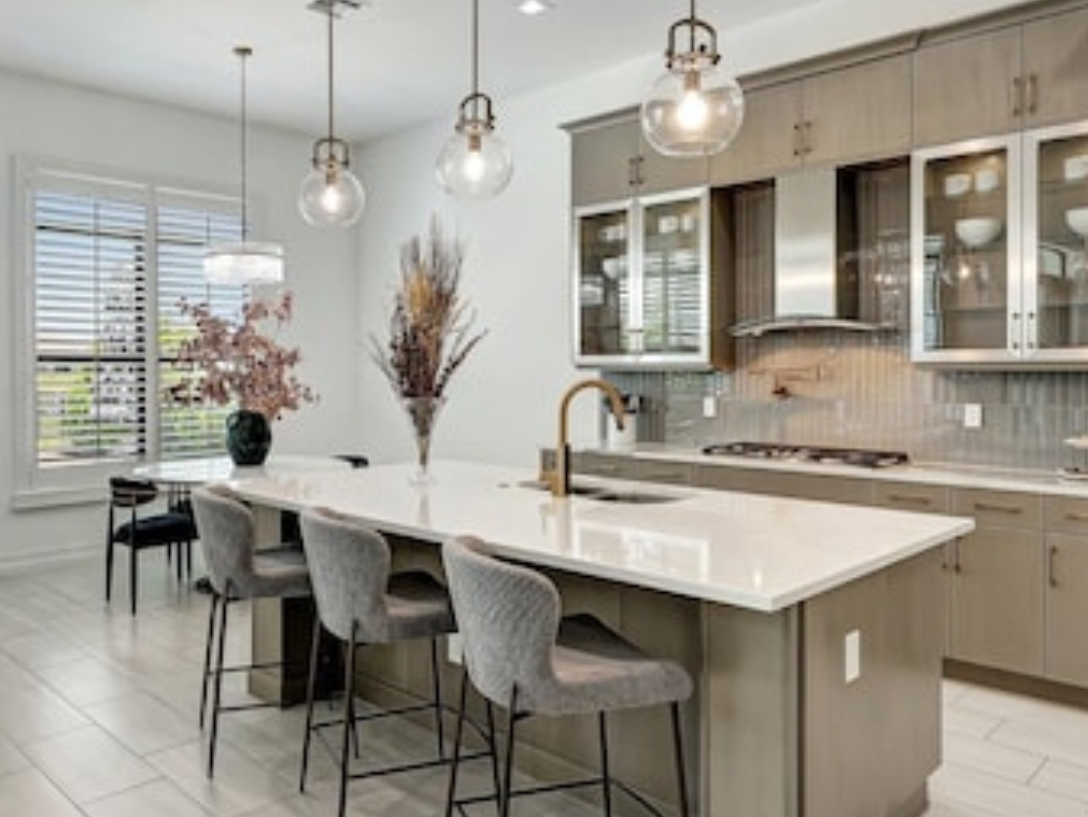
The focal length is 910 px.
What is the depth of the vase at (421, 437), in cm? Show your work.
Edges: (419, 395), (427, 479)
Physical size ≈ 31.3 cm
Size in pixels = √((427 − 419)² + (479 − 395)²) = 84 px
Distance from the camera = focal length × physical size ÷ size in pixels = 910 × 31.3 ÷ 84 = 339.1 cm
